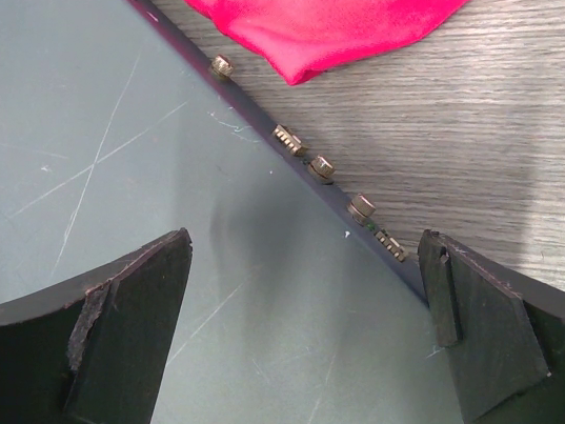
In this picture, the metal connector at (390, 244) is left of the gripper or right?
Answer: Confirmed: right.
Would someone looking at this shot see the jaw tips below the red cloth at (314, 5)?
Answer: Yes.
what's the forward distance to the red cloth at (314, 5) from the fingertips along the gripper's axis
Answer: The red cloth at (314, 5) is 9.2 cm ahead.
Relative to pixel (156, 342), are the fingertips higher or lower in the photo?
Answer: The fingertips are higher in the photo.
